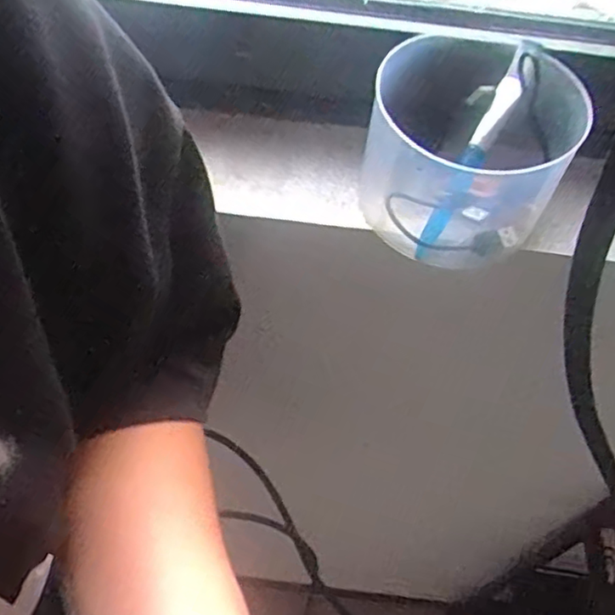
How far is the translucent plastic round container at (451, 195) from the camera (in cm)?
35.8
